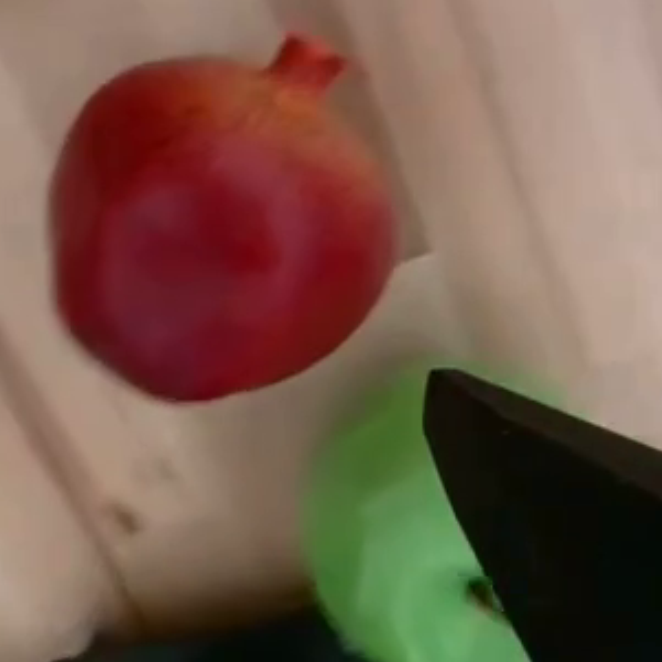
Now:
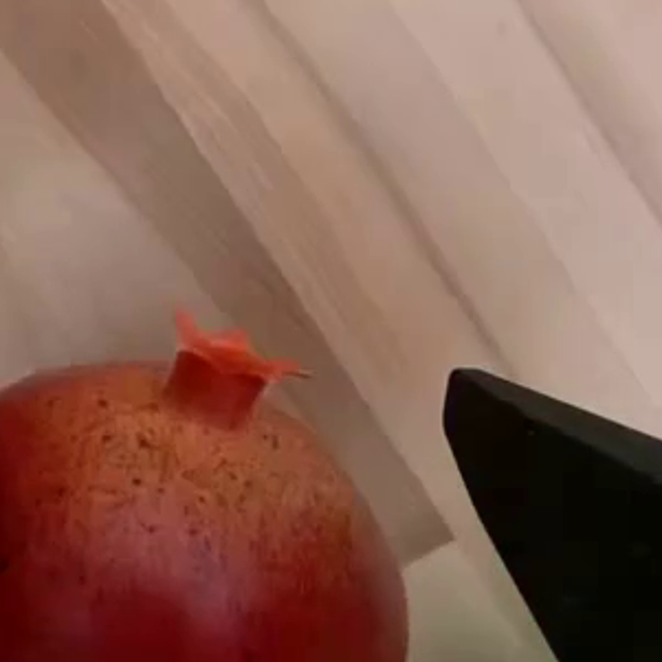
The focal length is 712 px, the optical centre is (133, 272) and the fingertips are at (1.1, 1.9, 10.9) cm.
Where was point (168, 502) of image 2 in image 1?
[270, 126]
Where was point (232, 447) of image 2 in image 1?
[310, 106]
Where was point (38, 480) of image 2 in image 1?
[185, 100]
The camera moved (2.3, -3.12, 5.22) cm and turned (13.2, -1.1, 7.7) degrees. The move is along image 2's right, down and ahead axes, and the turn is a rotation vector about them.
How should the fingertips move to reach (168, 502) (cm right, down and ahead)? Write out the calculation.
In image 1: (270, 126)
Lens distortion: small
Corrected for the turn = (270, 126) rotated by (-13.2, 1.1, -7.7) degrees = (271, 274)
Parallax in y = 274 - 502 = -228 px
Pixels from centre = 274 - 272 = 2 px
Depth = (focal length * move down - pixels from centre * move ahead) / parallax = (712 * (-3.12) - 2 * 5.22) / (-228) = (-2221.44 - 10.44) / (-228) = -2231.88 / (-228) = 9.8 cm
Right of the camera = (x - centre x) * depth / focal length = (168 - 133) * 9.8 / 712 = 0.5 cm
Down from the camera = (y - centre y) * depth / focal length = (502 - 272) * 9.8 / 712 = 3.2 cm
From the fingertips = (right, down, depth) - fingertips = (0.5, 3.2, 9.8) - (1.1, 1.9, 10.9) = (-0.6, 1.3, -1.1) cm
Would closing now pinch that exact spot? yes
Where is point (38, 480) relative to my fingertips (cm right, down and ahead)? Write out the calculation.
In image 1: (185, 100)
Lens distortion: small
Corrected for the turn = (185, 100) rotated by (-13.2, 1.1, -7.7) degrees = (185, 261)
Parallax in y = 261 - 480 = -219 px
Pixels from centre = 261 - 272 = -11 px
Depth = (focal length * move down - pixels from centre * move ahead) / parallax = (712 * (-3.12) - (-11) * 5.22) / (-219) = (-2221.44 - (-57.42)) / (-219) = -2164.02 / (-219) = 9.9 cm
Right of the camera = (x - centre x) * depth / focal length = (38 - 133) * 9.9 / 712 = -1.3 cm
Down from the camera = (y - centre y) * depth / focal length = (480 - 272) * 9.9 / 712 = 2.9 cm
From the fingertips = (right, down, depth) - fingertips = (-1.3, 2.9, 9.9) - (1.1, 1.9, 10.9) = (-2.4, 1.0, -1.0) cm
Would closing now pinch that exact spot? maybe
